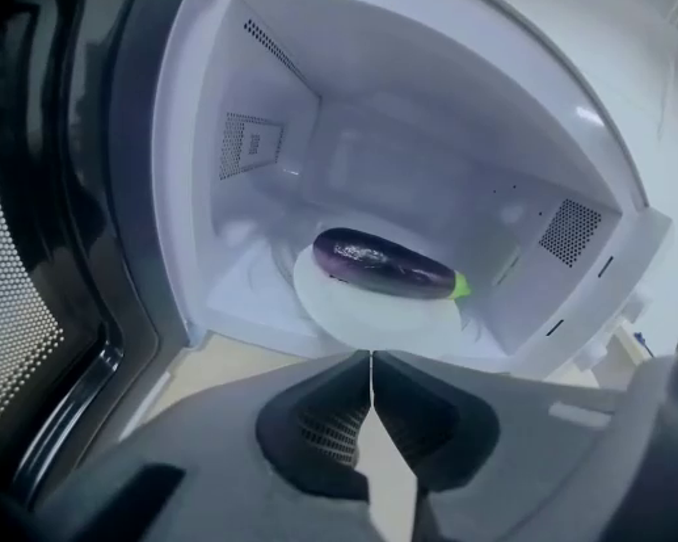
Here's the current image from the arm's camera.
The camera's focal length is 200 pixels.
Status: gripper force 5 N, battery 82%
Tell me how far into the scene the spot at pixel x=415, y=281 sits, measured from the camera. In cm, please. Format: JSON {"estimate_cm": 15.9}
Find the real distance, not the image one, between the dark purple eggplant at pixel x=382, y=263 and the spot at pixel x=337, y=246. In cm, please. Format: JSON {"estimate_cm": 3.9}
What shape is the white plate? Round and flat
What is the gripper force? The gripper force is 5 N.
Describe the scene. A gripper faces an open microwave with a pale interior. Inside, a shiny purple eggplant rests on a white plate. The microwave's dark door is swung open on the left.
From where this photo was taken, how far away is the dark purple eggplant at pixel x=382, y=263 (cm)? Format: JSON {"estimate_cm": 15.6}
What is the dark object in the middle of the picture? It is a purple eggplant with a green stem end.
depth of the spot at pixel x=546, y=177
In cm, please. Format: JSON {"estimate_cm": 13.6}
